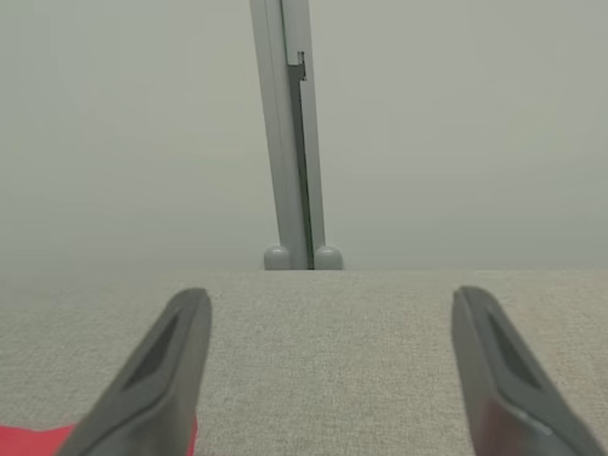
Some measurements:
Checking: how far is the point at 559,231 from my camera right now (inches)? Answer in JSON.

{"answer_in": 30.8}

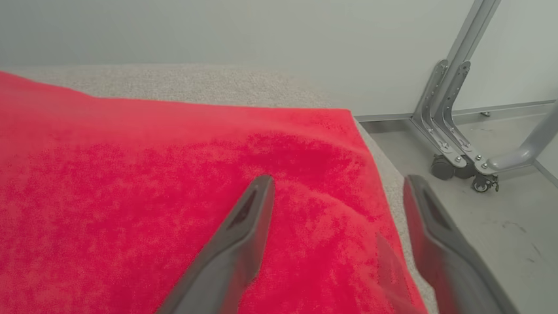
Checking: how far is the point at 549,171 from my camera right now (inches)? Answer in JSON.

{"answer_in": 25.6}

